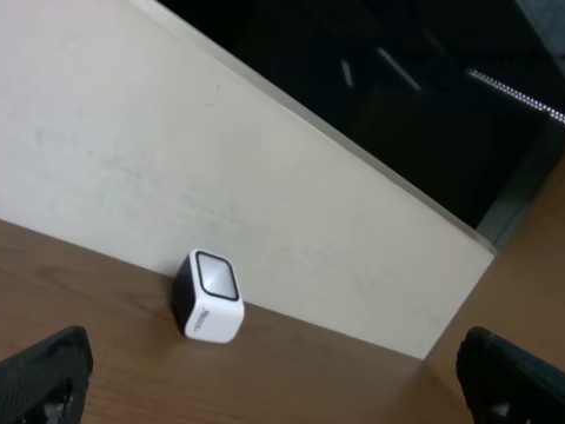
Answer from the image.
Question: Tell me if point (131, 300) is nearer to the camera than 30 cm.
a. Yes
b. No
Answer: b

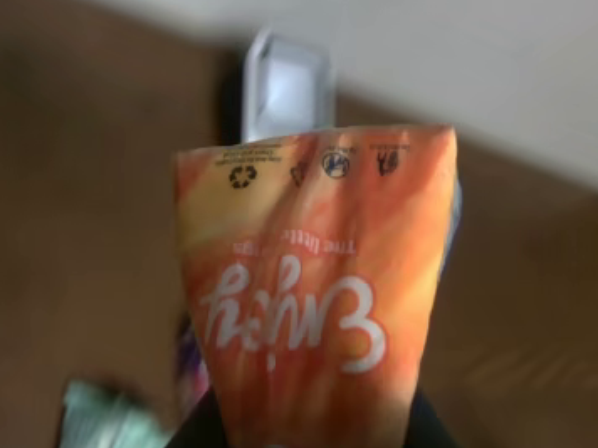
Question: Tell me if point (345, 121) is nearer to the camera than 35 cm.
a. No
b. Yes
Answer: a

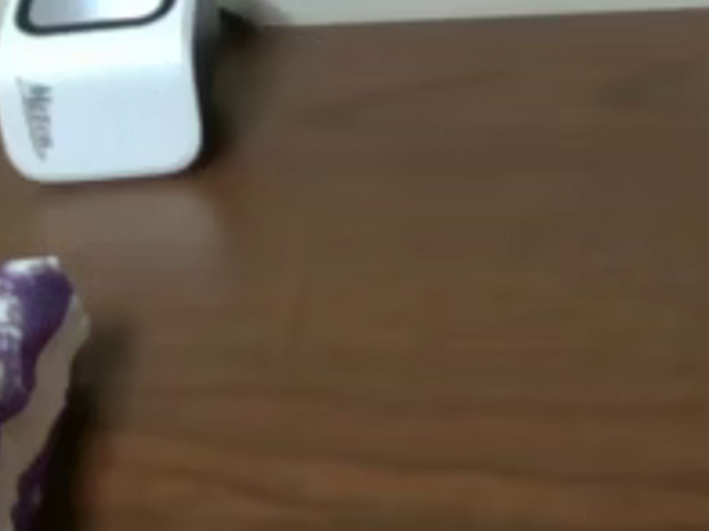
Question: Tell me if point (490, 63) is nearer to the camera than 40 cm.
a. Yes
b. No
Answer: b

